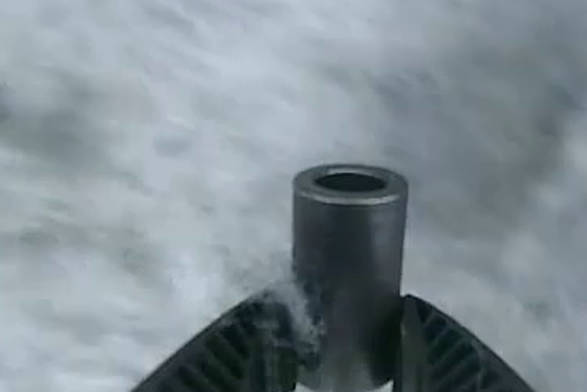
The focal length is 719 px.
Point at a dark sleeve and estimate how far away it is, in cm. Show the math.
Location: (351, 247)
Endpoints: (294, 278), (399, 280)
Size in pixels = √((399 - 294)² + (280 - 278)²) = 105 px
Actual size ≈ 1.7 cm
Distance from the camera = focal length × actual size / size in pixels = 719 × 1.7 / 105 = 11.6 cm
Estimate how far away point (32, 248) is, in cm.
15.3
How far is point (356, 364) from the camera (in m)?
0.12
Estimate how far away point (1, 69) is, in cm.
14.4
